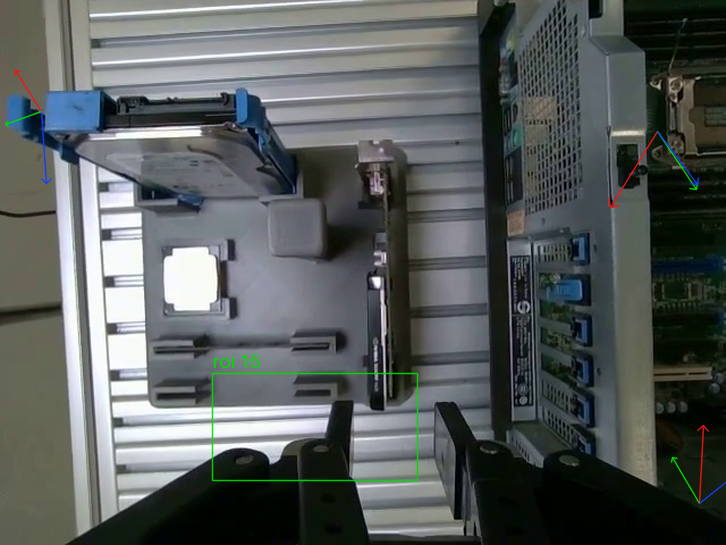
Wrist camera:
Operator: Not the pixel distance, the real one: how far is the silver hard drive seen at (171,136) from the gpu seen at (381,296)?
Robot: 0.152 m.
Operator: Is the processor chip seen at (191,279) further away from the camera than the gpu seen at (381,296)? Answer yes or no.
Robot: Yes.
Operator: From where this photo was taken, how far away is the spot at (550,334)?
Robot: 0.318 m.
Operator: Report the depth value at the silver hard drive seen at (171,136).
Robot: 0.219 m.
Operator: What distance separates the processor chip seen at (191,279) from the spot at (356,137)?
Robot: 0.175 m.
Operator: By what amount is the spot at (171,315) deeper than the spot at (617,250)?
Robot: 0.157 m.
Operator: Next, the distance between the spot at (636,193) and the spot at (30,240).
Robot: 1.462 m.
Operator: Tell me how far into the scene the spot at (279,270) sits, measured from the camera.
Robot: 0.364 m.
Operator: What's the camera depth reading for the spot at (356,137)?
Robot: 0.369 m.
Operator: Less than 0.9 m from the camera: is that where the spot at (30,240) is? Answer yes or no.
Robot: No.
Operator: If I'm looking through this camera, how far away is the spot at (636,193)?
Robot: 0.197 m.
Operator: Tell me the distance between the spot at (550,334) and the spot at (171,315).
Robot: 0.288 m.
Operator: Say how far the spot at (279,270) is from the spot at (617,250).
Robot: 0.246 m.
